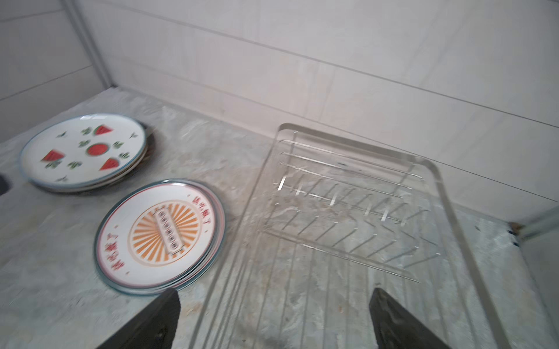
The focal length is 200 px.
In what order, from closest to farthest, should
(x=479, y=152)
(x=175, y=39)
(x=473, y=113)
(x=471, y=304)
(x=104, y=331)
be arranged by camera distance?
(x=104, y=331) < (x=471, y=304) < (x=473, y=113) < (x=479, y=152) < (x=175, y=39)

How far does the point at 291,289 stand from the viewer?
12.49 inches

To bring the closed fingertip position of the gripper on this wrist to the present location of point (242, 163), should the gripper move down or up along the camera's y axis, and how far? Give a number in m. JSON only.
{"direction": "up", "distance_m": 0.105}

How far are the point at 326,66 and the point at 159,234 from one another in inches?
17.22

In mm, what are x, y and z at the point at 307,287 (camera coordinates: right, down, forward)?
(63, 152, 321)

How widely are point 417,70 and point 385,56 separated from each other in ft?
0.200

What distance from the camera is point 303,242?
14.43 inches

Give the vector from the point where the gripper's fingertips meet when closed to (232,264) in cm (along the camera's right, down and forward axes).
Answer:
(-6.1, 7.0, 23.8)

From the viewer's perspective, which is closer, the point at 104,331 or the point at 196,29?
the point at 104,331

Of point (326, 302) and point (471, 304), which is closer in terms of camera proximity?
point (326, 302)

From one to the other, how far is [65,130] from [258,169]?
0.427m

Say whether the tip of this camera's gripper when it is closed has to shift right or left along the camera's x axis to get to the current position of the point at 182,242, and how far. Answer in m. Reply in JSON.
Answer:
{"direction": "left", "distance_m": 0.144}

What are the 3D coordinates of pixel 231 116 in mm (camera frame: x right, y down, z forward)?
(-110, -195, 571)

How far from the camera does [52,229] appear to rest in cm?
33.6

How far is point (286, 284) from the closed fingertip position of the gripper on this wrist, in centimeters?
24.9

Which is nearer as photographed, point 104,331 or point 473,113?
point 104,331

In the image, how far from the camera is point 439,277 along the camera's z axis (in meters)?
0.355

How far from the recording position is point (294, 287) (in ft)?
1.048

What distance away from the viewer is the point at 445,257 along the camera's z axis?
37.9 centimetres

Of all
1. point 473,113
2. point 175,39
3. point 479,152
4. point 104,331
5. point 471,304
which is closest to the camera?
point 104,331

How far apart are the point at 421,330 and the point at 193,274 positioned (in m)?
0.289

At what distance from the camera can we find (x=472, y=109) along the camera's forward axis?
0.360 meters

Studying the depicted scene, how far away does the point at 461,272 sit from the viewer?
366 mm

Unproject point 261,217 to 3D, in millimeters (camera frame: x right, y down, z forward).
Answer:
(-16, 56, 389)

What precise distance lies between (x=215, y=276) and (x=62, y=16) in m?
0.724

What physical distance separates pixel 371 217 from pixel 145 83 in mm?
724

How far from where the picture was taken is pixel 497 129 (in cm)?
36.6
